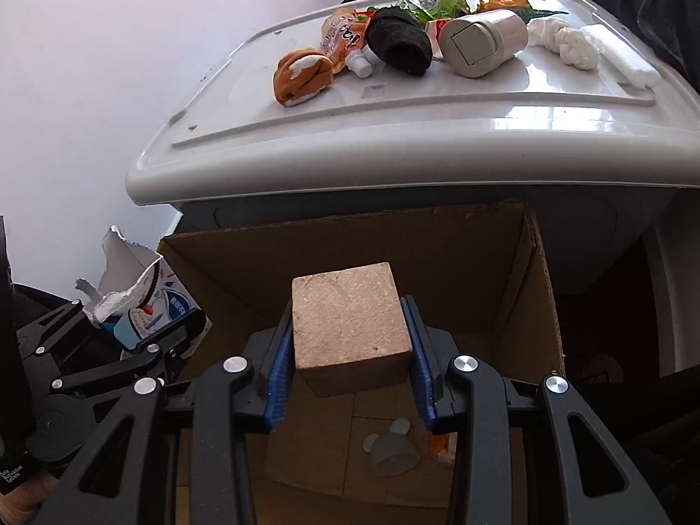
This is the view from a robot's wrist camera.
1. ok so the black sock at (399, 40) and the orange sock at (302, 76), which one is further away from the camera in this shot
The orange sock, by depth.
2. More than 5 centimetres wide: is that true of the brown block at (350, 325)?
no
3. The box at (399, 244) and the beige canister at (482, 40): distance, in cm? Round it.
Roughly 17 centimetres.
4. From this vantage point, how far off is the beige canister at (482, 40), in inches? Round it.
7 inches from the camera.
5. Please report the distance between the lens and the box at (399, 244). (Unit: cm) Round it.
25 centimetres from the camera.
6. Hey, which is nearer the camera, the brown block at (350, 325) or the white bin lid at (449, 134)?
It's the brown block.
